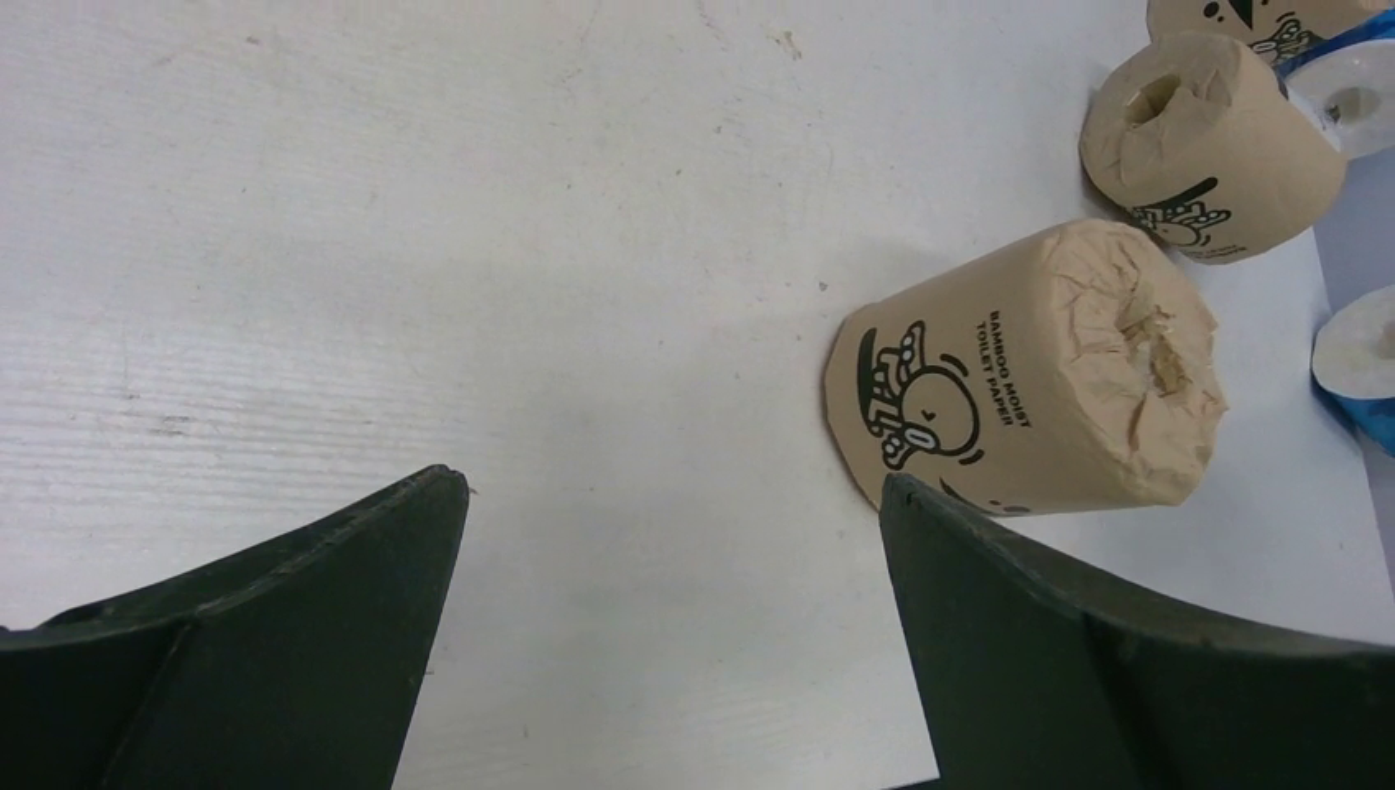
Operator: is the tan paper towel roll at (x=1019, y=379) thinner than 5.5 cm across
Robot: Nope
Operator: I'm trying to figure out if the tan paper towel roll at (x=1019, y=379) or the blue-and-white plastic-wrapped paper towel roll at (x=1353, y=353) is closer to the camera. Which?
Robot: The tan paper towel roll
Operator: how far away is the blue-and-white plastic-wrapped paper towel roll at (x=1353, y=353) from the tan paper towel roll at (x=1019, y=379)
Robot: 52.2 cm
